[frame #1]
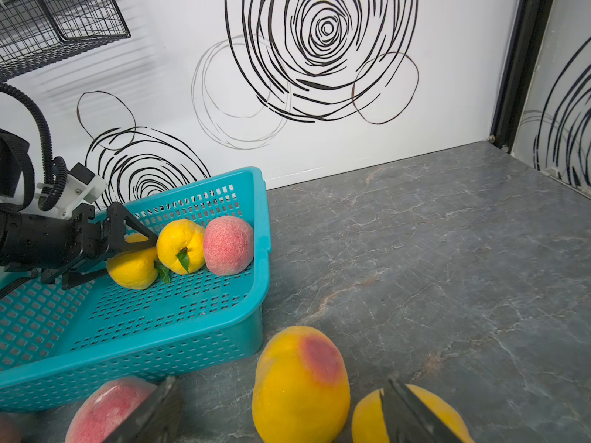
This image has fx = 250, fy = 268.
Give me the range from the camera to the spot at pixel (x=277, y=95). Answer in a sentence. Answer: It's 0.490 m away.
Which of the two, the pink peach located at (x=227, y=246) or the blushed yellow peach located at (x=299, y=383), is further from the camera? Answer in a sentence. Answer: The pink peach is the farther one.
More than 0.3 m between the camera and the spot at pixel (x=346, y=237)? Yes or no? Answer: Yes
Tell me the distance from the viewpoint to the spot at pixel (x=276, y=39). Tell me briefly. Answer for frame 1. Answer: 0.442 m from the camera.
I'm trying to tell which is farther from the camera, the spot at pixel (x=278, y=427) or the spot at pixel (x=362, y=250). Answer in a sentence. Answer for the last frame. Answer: The spot at pixel (x=362, y=250) sits farther back.
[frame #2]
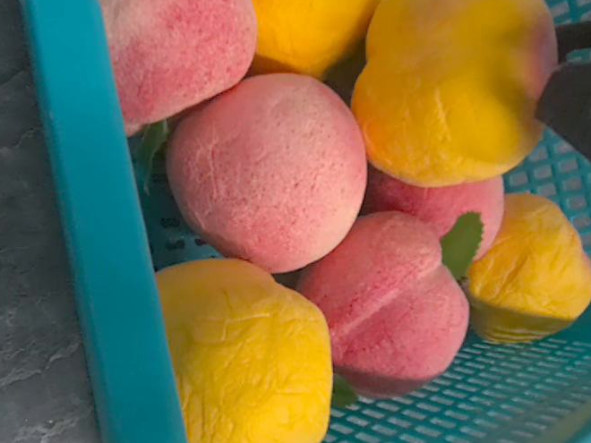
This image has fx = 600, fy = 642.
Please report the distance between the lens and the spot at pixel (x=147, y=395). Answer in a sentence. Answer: The depth is 0.121 m.
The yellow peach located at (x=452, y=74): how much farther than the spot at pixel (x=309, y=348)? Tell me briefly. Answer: Roughly 0.032 m.
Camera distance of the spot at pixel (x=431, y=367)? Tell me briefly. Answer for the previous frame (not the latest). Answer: Looks like 0.221 m.
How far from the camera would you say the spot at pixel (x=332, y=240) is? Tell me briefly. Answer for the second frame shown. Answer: Around 0.232 m.
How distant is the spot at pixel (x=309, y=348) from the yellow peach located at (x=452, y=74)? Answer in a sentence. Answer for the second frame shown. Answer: The distance is about 0.104 m.
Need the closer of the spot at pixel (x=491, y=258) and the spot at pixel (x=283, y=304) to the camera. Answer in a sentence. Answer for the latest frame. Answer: The spot at pixel (x=283, y=304) is nearer.
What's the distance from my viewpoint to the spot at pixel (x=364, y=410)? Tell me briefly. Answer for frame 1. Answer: 0.156 m from the camera.
